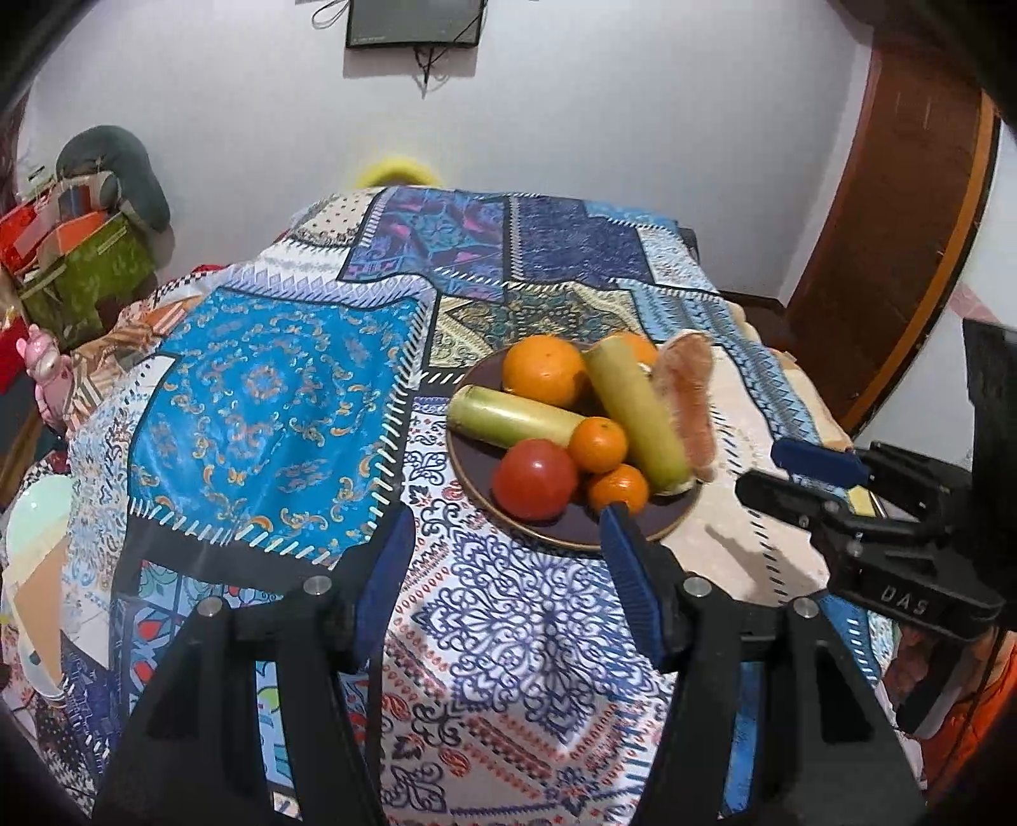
From this view, does the tomato at (534, 483) appear narrower than 3 cm?
A: Yes B: No
=> B
Where the tomato at (534, 483) currently is, that's where the round dark-brown plate at (475, 460) should go; what's the move in the camera's left/right, up/down and forward/back directions?
A: right: 3.6 cm; down: 0.7 cm; back: 4.2 cm B: left: 3.6 cm; down: 0.7 cm; back: 4.2 cm
=> A
